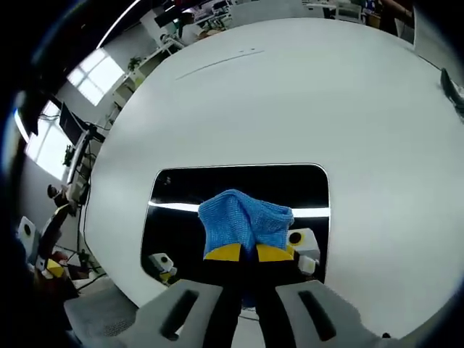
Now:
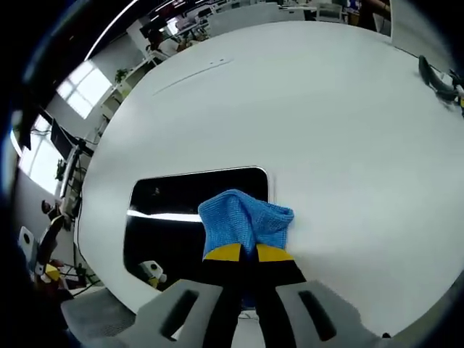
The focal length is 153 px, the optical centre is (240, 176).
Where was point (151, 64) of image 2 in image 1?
[166, 54]
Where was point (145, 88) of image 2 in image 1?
[160, 76]
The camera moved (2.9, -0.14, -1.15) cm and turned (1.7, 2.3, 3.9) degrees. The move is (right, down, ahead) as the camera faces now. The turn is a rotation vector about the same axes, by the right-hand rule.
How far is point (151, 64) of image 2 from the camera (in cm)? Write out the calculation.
Same point in image 1: (166, 54)
Lens distortion: too large to triangulate
Depth ≈ 254.9 cm
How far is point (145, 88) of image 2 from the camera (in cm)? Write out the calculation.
Same point in image 1: (160, 76)
Lens distortion: too large to triangulate
Depth ≈ 47.2 cm
